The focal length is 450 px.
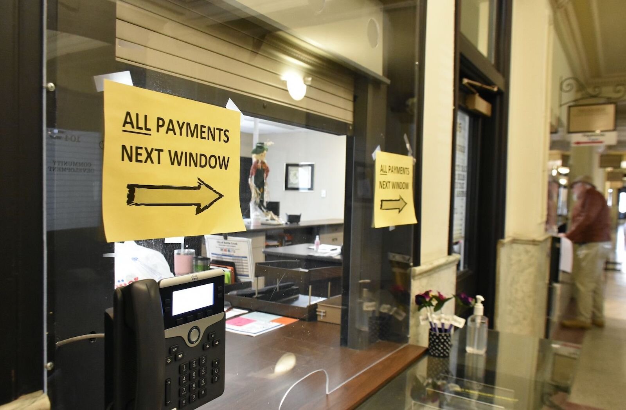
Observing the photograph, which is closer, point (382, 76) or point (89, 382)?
point (89, 382)

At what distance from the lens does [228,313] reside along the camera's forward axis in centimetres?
90

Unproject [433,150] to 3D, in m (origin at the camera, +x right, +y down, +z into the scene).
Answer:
(0.48, -0.22, 1.77)

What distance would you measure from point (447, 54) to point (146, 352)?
5.59ft

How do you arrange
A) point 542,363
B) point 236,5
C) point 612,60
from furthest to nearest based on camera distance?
point 612,60 > point 542,363 > point 236,5

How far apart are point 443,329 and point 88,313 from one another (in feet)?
3.98

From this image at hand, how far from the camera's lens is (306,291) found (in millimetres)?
1158

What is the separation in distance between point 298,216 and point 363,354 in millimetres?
522

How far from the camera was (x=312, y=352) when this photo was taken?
3.80 ft

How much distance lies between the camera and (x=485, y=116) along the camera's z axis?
3018 millimetres

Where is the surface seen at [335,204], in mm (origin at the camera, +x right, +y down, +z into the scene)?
(64, -1, 1299)

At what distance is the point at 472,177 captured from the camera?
3.10 meters

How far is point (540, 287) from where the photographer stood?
3574mm

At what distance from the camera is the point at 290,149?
104cm

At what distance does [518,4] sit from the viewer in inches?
133

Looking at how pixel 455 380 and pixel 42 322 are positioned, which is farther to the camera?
pixel 455 380

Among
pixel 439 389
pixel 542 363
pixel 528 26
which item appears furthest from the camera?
pixel 528 26

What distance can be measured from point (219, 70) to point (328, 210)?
58 centimetres

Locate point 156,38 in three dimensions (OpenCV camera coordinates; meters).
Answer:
(-0.24, -0.26, 0.69)

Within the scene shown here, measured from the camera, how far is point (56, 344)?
0.58 m

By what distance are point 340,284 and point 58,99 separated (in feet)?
3.20

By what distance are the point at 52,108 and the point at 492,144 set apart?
2972 millimetres

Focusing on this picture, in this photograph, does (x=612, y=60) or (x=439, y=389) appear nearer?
(x=439, y=389)
